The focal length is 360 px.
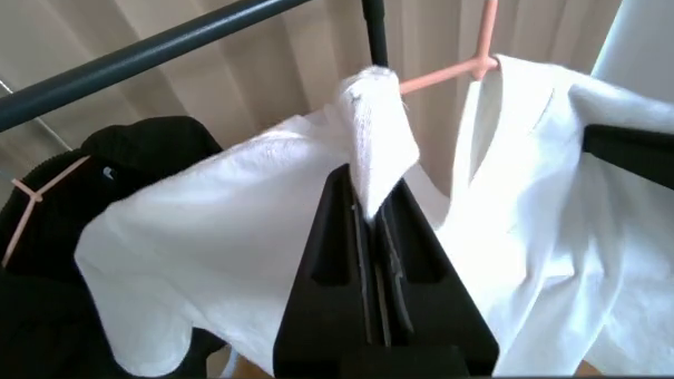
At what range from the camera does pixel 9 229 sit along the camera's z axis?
1.009ft

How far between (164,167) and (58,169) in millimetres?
111

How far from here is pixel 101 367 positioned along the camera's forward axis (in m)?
0.36

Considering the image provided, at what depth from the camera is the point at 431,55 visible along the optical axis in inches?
31.48

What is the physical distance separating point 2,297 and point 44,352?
0.07 metres

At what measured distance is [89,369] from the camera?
1.159 feet

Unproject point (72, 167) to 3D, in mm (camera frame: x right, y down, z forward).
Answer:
(-271, -22, 366)

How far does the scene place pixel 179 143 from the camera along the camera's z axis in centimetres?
48.3

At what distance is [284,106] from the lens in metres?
0.76

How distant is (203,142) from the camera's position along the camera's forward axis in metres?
0.53

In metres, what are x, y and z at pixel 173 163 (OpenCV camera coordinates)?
(-0.208, -0.033, 0.458)

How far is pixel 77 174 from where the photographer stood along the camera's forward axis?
0.38 m

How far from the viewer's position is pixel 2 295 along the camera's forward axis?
0.29m

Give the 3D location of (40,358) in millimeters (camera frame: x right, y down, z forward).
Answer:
(-270, 154, 322)
